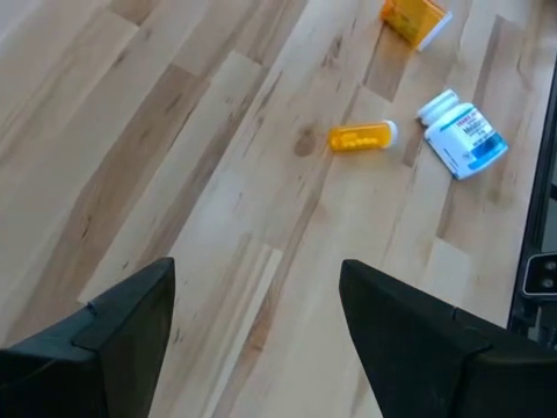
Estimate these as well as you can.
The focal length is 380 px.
Operator: fingertips to the white bottle at [464, 139], forward component along the tool axis only?
A. 16.6 inches
B. 10.6 inches
Robot: B
Operator: how far in front of the tool tip is the orange white-capped bottle at [366, 135], along the approach
A. 6.3 inches
B. 10.8 inches
C. 18.3 inches
Robot: B
Operator: How far apart sideways are the gripper tips and the white bottle at [464, 139], and in what direction?
A. 8.5 inches to the right
B. 8.5 inches to the left
Robot: A
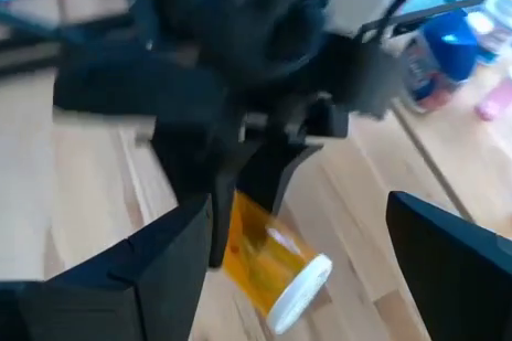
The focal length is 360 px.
Operator: fingertips to the white bottle, forward component along the tool axis only?
A. 41.5 inches
B. 22.2 inches
C. 77.6 inches
D. 11.9 inches
Robot: D
Operator: How far apart sideways are the gripper tips and the white bottle, and in what direction?
A. 9.2 inches to the right
B. 9.2 inches to the left
Robot: A
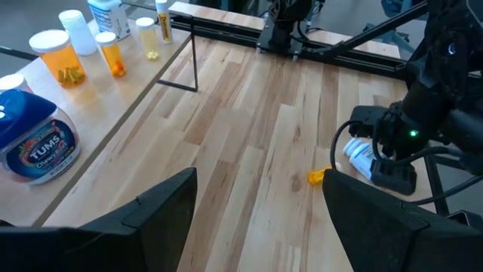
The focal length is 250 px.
Operator: fingertips to the blue-banded label at [46, 152], forward component along the tool axis only?
A. 1.7 inches
B. 4.9 inches
C. 2.9 inches
D. 1.0 inches
Robot: B
Operator: How far apart sideways are the gripper tips and the blue-capped bottle at [39, 137], and in what direction?
A. 8.0 inches to the left
B. 8.0 inches to the right
Robot: A
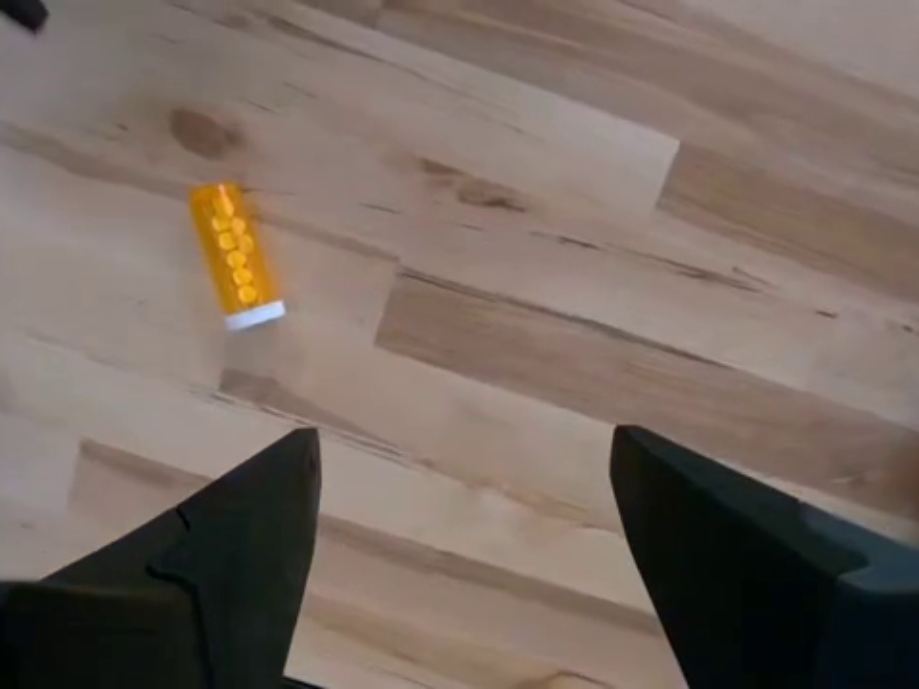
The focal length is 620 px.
Operator: fingertips to the orange vial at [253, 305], forward component along the tool axis only?
A. 13.6 inches
B. 6.4 inches
C. 28.9 inches
Robot: B
Operator: How far apart sideways are the gripper tips and the orange vial, and in what direction?
A. 3.2 inches to the right
B. 3.2 inches to the left
Robot: B
